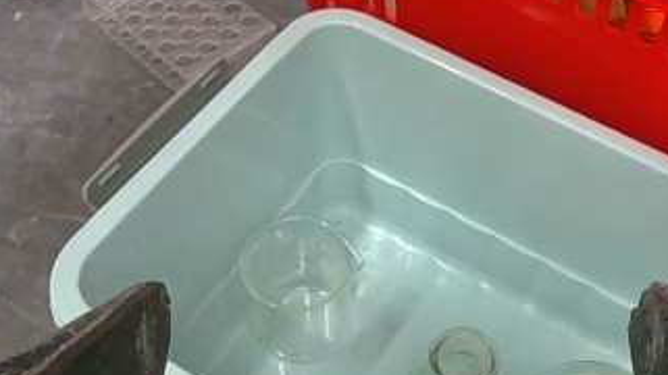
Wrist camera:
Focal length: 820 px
The axial distance from the jaws to the teal bin at (502, 215) is 21 cm.
Compared with the fingertips, the teal bin at (502, 215) sits off to the side by 6 cm to the right.
